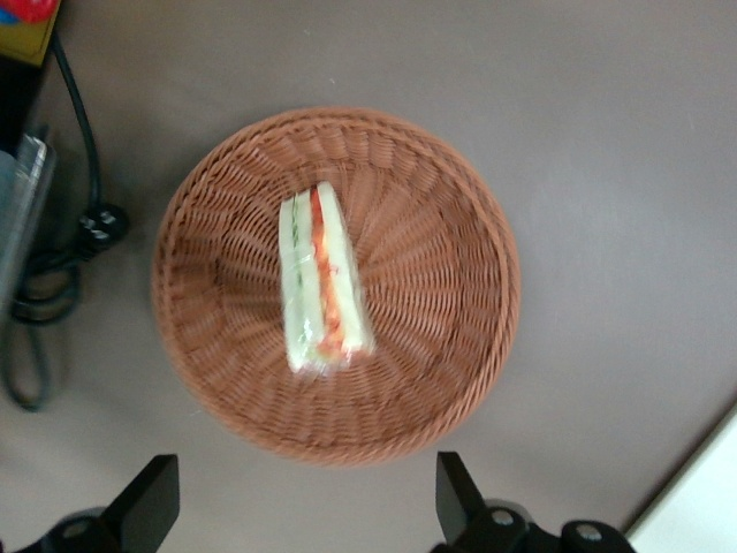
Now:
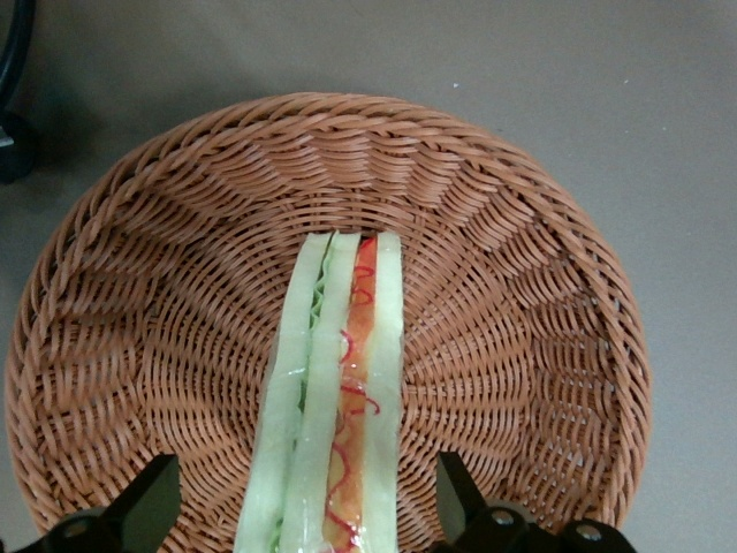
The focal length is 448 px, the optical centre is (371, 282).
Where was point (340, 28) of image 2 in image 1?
[253, 77]
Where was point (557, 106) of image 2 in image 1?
[398, 64]
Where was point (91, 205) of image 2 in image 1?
[166, 230]
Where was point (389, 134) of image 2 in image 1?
[295, 130]
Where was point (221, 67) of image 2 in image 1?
[199, 129]
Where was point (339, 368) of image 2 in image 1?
[314, 259]
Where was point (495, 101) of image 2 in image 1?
[359, 79]
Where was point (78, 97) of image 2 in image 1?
[133, 179]
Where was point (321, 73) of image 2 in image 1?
[254, 107]
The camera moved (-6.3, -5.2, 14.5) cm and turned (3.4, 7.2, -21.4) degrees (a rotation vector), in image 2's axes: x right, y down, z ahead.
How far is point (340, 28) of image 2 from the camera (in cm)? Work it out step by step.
In image 1: (253, 77)
Lens distortion: small
Without the rotation = (253, 77) rotated by (-3.4, -7.2, 21.4) degrees = (276, 63)
Disparity in x = 276 − 340 = -64 px
Pixels from centre = 276 − 371 = -95 px
Depth = (focal length × move right − pixels from centre × move ahead) ÷ disparity = (448 × (-6.3) − (-95) × 14.5) ÷ (-64) = (-2822.4 − (-1377.5)) ÷ (-64) = -1444.9 ÷ (-64) = 22.6 cm
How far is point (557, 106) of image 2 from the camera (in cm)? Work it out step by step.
In image 1: (398, 64)
Lens distortion: small
Without the rotation = (398, 64) rotated by (-3.4, -7.2, 21.4) degrees = (413, 111)
Disparity in x = 413 − 557 = -144 px
Pixels from centre = 413 − 371 = 42 px
Depth = (focal length × move right − pixels from centre × move ahead) ÷ disparity = (448 × (-6.3) − 42 × 14.5) ÷ (-144) = (-2822.4 − 609) ÷ (-144) = -3431.4 ÷ (-144) = 23.8 cm
